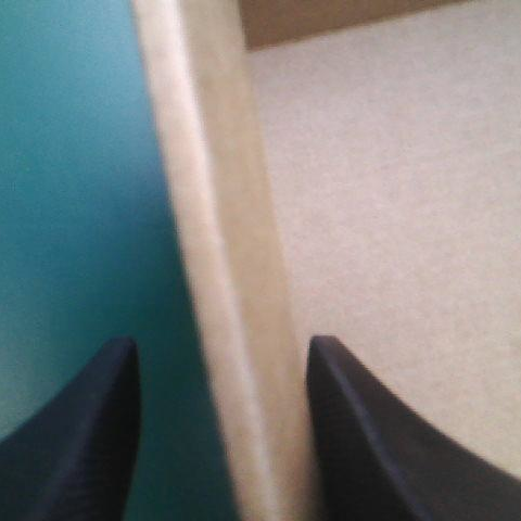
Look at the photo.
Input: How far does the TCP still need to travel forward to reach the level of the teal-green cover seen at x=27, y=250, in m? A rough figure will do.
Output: 0.03
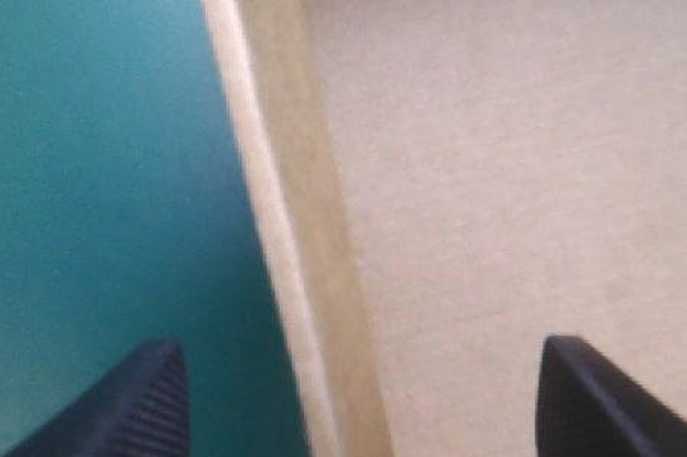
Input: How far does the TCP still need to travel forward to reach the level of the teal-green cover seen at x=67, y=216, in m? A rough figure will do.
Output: 0.07
